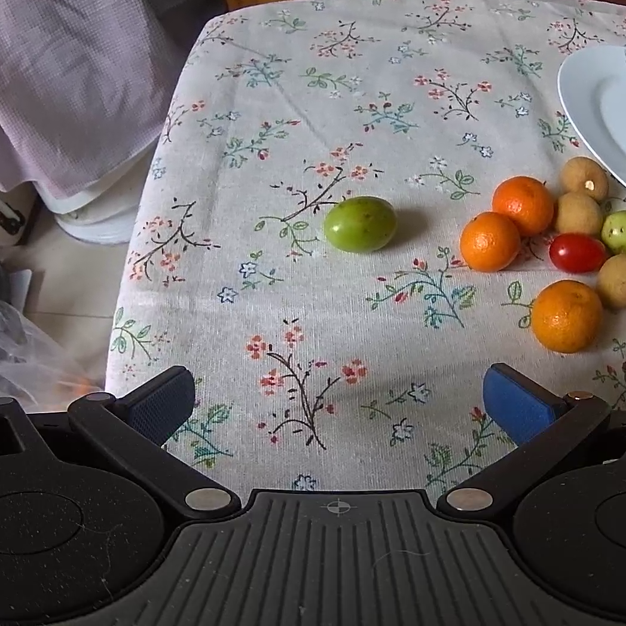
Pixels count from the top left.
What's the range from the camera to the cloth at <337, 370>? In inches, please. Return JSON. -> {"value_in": 7.4}
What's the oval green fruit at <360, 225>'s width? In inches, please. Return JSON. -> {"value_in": 1.3}
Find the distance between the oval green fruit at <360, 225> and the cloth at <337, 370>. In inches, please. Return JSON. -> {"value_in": 2.6}
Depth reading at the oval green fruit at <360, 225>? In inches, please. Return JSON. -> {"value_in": 8.0}
